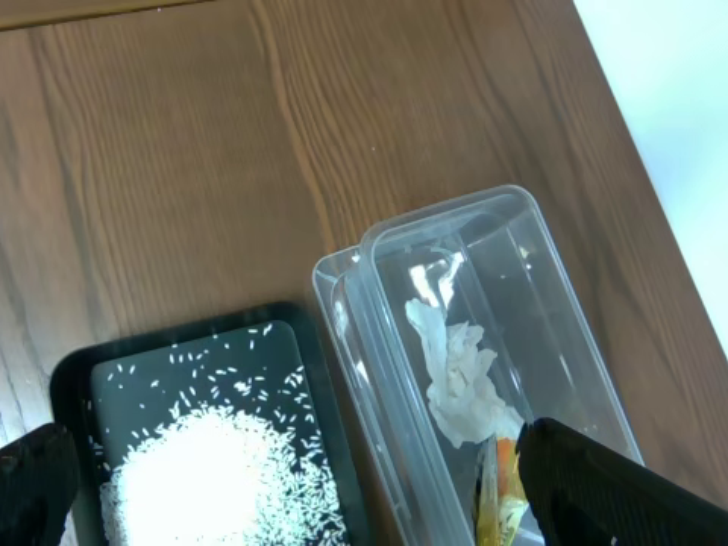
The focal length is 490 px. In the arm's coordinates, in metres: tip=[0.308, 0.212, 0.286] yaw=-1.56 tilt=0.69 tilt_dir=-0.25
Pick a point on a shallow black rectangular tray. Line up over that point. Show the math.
Shallow black rectangular tray: at (70, 389)
Where the gripper would land: (211, 396)
Gap right in the image ≈ -0.102 m
Gap up in the image ≈ 0.005 m
Image right, in the arm's axes = (cos(yaw), sin(yaw)) = (cos(-1.56), sin(-1.56)) = (0.011, -1.000)
Image up, in the arm's axes = (-sin(yaw), cos(yaw)) = (1.000, 0.011)
Move = gap right × image right + gap up × image up = -0.102 × (0.011, -1.000) + 0.005 × (1.000, 0.011) = (0.004, 0.102) m
Target = tip + move = (0.308, 0.212) + (0.004, 0.102) = (0.312, 0.314) m
Distance to move = √(0.004² + 0.102²) = 0.102 m
Already lined up (within 0.02 m)? 0.102 ≥ 0.02, so no
